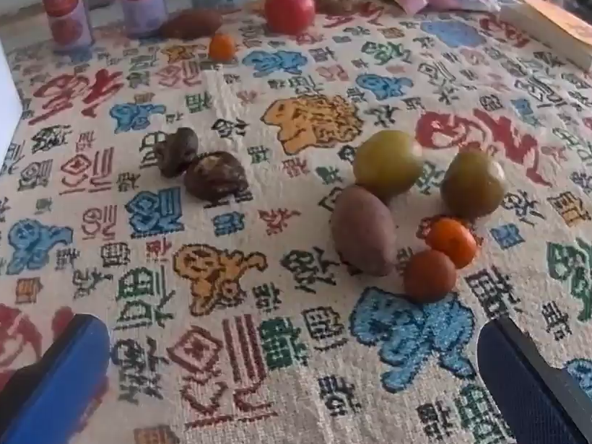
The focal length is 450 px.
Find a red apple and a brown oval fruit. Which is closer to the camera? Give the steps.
Red apple: pixel (289, 9), depth: about 53.7 cm
Brown oval fruit: pixel (362, 220), depth: about 26.3 cm
Depths: 26.3 < 53.7
Answer: brown oval fruit
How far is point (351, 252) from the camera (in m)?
0.262
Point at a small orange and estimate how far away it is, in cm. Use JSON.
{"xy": [450, 237], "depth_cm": 26.0}
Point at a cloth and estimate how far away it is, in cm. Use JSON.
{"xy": [302, 426], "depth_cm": 20.3}
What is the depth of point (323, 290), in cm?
26.8
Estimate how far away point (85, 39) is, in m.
0.567
